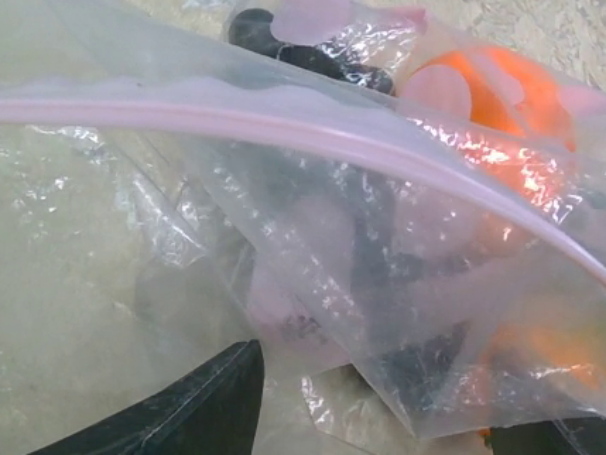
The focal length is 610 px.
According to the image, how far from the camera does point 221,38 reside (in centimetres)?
24.2

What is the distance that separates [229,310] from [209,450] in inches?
3.92

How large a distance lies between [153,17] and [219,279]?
0.328 feet

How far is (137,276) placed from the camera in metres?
0.206

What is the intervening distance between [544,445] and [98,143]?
17.7cm

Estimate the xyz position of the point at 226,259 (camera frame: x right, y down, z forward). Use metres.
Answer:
(-0.025, 0.011, 0.213)

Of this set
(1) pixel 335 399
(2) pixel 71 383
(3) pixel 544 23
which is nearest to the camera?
(2) pixel 71 383

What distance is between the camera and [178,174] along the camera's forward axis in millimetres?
217

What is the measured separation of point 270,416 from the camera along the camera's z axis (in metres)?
0.207

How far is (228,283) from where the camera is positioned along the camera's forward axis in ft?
0.691

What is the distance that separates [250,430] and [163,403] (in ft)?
0.120

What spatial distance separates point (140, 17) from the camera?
22.9 cm

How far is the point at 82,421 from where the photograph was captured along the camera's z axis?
18.5 cm

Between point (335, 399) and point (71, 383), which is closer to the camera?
point (71, 383)

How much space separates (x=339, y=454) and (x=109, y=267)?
99 mm

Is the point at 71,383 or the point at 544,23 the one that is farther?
the point at 544,23

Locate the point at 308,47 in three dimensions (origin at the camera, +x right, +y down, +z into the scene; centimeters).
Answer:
(0.3, -5.7, 20.0)

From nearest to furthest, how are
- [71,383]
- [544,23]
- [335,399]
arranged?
[71,383], [335,399], [544,23]

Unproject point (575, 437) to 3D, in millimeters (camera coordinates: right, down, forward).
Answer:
(39, 30, 82)

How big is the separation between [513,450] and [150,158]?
157 millimetres

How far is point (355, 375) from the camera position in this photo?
22.2 centimetres

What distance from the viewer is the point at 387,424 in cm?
22.2

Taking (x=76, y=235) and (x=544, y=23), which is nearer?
(x=76, y=235)
